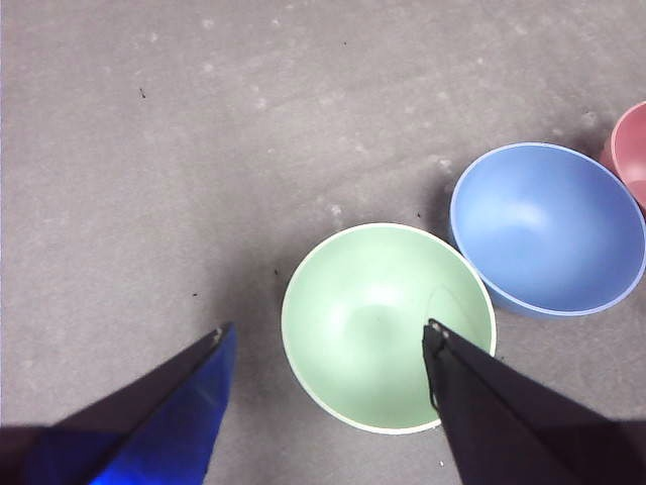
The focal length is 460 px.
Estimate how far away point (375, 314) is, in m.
0.396
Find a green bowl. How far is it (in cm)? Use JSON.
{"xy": [389, 324], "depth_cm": 39.2}
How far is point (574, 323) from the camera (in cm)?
40.0
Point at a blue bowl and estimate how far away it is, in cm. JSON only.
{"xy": [550, 227], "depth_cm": 42.7}
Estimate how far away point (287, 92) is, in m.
0.524
